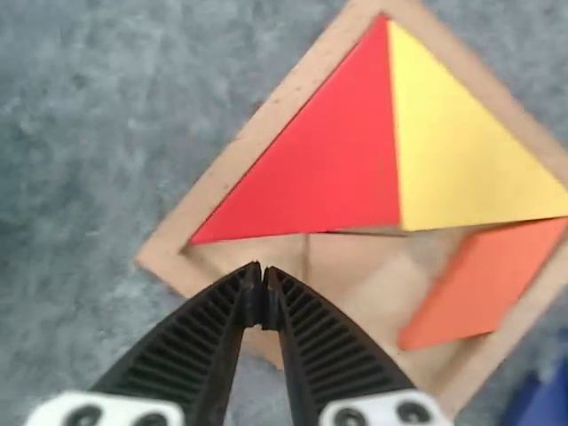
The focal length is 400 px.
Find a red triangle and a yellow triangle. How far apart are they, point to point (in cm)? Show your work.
Red triangle: pixel (328, 169), depth ≈ 13.5 cm
Yellow triangle: pixel (453, 151), depth ≈ 14.0 cm
Offset in the image plane ≈ 4.4 cm
Depth offset = 14.0 - 13.5 = 0.5 cm
Straight-line distance = sqrt(offset in the image plane^2 + depth offset^2) = sqrt(4.4^2 + 0.5^2) = 4.4 cm
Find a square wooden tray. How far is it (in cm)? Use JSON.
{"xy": [267, 116], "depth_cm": 13.3}
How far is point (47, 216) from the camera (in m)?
0.14
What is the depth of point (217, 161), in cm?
13.3
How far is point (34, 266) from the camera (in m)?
0.14
